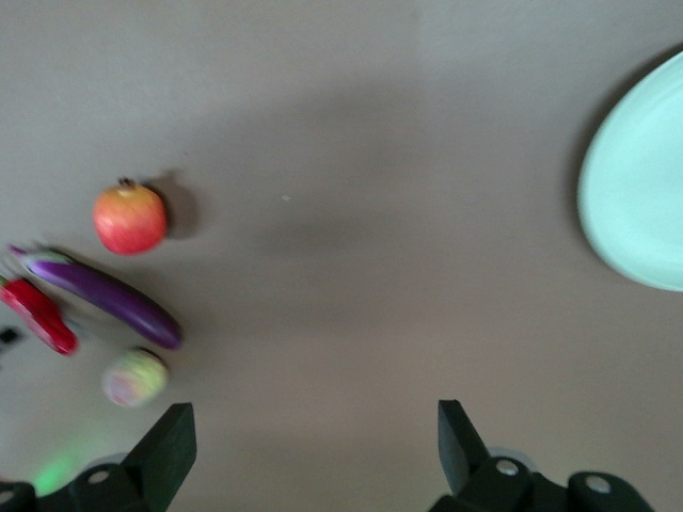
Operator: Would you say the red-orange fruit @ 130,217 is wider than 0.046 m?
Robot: Yes
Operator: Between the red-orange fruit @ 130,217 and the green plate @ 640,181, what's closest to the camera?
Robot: green plate
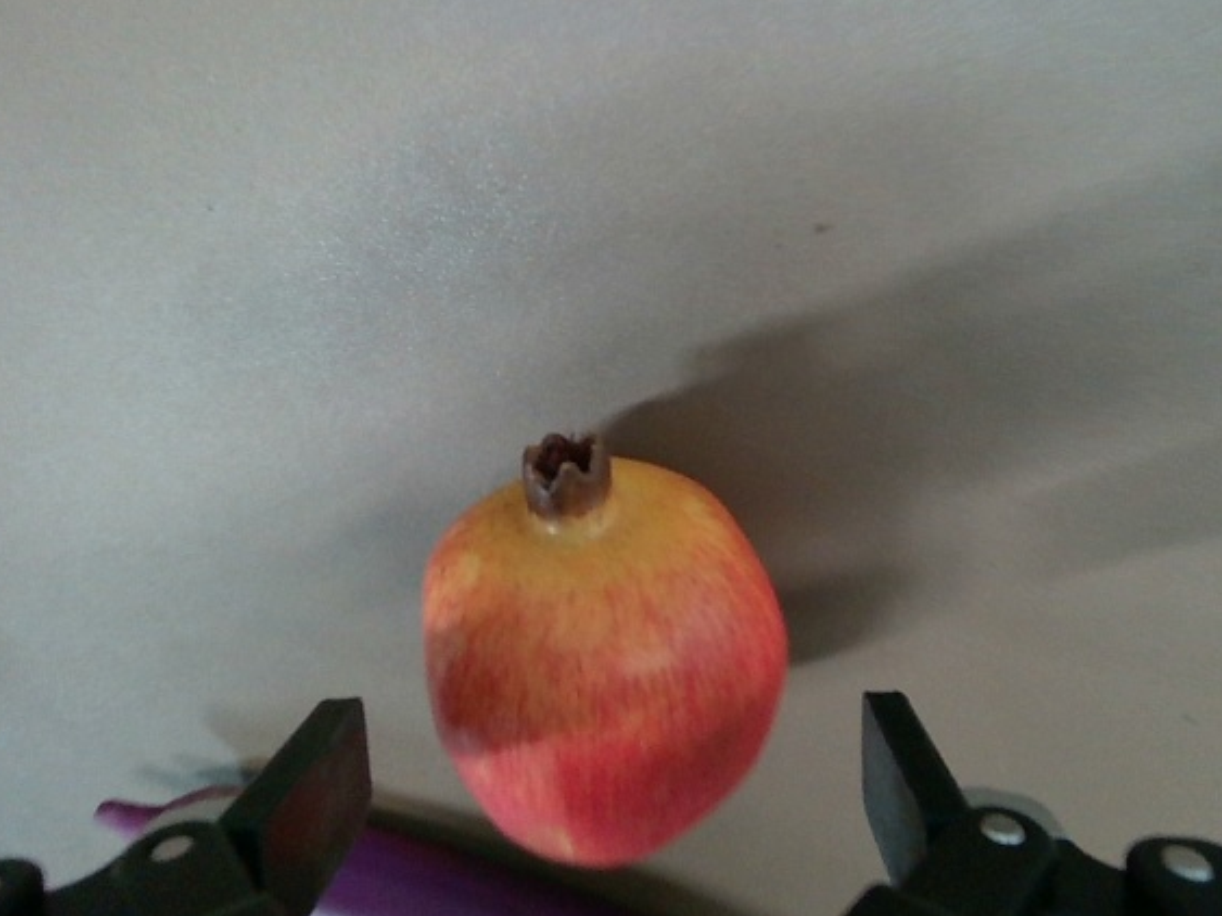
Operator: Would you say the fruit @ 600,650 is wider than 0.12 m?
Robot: No
